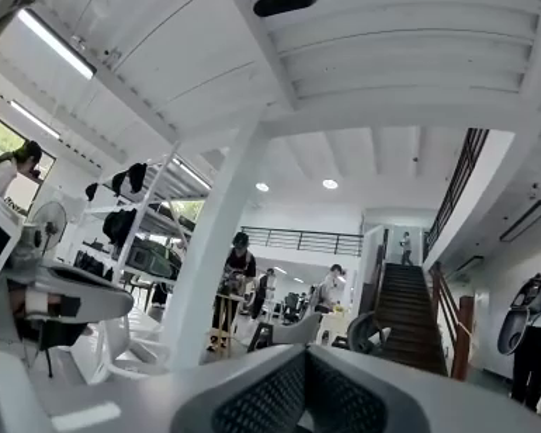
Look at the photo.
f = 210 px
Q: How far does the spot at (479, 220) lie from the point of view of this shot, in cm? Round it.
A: 195 cm
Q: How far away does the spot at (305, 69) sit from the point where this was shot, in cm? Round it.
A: 163 cm
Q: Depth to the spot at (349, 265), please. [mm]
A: 4179 mm
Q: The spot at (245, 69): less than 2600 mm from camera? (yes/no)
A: yes
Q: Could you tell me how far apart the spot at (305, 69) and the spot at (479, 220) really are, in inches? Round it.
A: 109 in
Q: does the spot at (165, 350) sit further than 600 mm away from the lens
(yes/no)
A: yes
